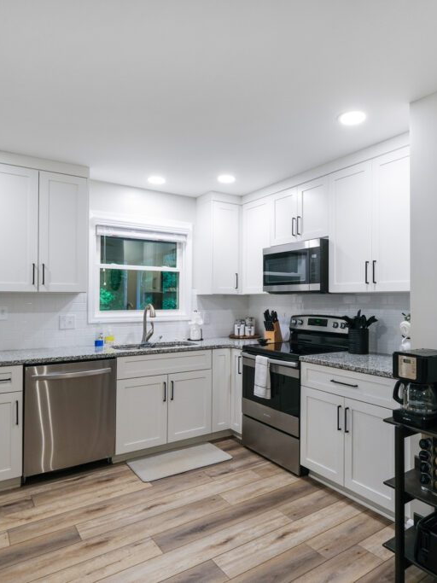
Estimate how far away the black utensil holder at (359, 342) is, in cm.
310.9
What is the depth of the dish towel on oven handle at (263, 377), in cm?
340.2
